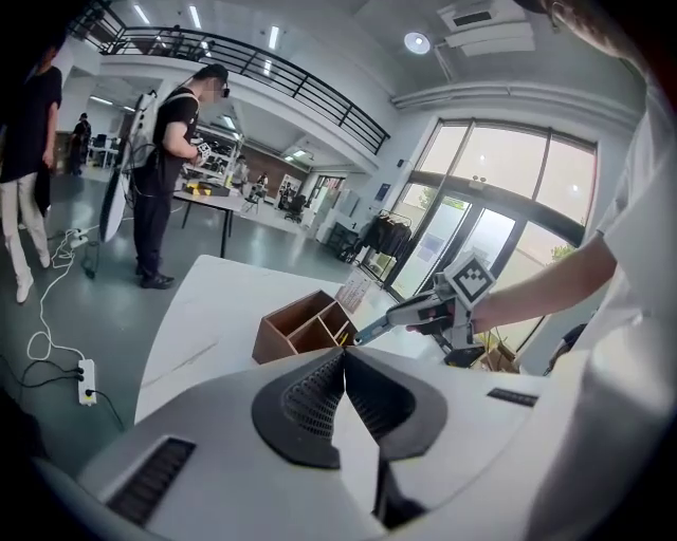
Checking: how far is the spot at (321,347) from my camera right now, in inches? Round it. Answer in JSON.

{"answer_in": 12}

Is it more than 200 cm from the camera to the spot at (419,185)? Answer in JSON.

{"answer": true}

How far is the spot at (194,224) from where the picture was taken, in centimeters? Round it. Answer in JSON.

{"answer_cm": 194}

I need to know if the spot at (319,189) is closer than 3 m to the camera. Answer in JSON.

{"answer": false}

